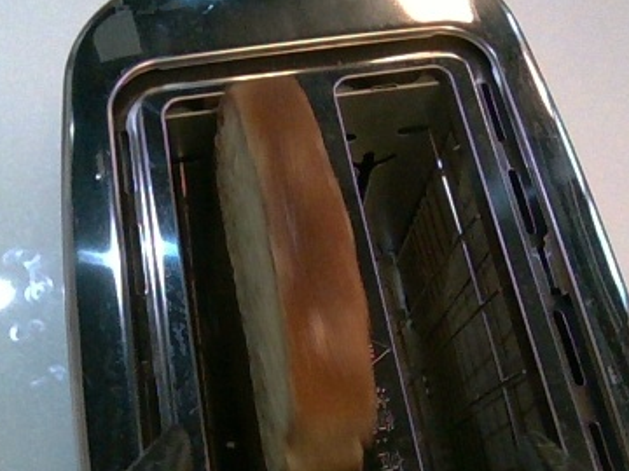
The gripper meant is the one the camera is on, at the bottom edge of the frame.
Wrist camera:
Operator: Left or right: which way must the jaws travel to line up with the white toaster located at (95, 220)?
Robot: For alignment with the white toaster located at (95, 220), the direction of travel is left.
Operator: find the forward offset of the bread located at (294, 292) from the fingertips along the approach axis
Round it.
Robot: The along-axis distance from the fingertips to the bread located at (294, 292) works out to 6 cm.
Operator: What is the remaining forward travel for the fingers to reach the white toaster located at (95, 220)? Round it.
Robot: Along where the gripper points, the separation between its tips and the white toaster located at (95, 220) is 11 cm.
